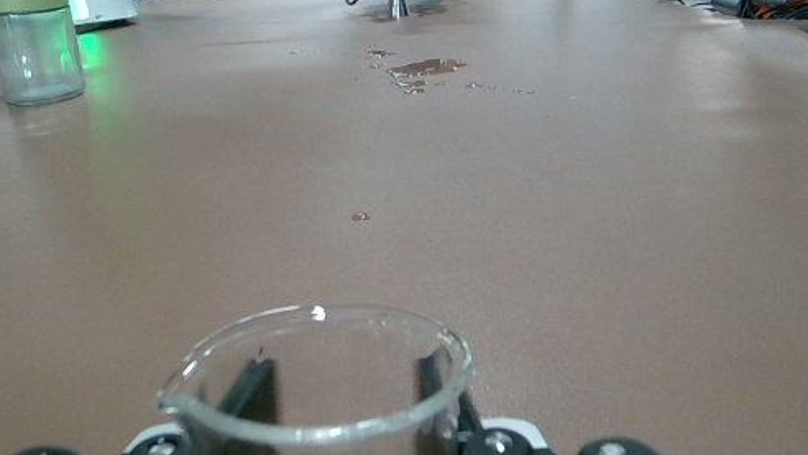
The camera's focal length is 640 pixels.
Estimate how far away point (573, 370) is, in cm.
20.4
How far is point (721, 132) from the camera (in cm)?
41.4
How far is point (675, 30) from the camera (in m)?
0.79
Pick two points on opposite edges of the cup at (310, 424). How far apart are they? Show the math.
Real span: about 5.3 cm
Edges: (181, 424), (455, 424)
Apparent span = 455 - 181 = 274 px
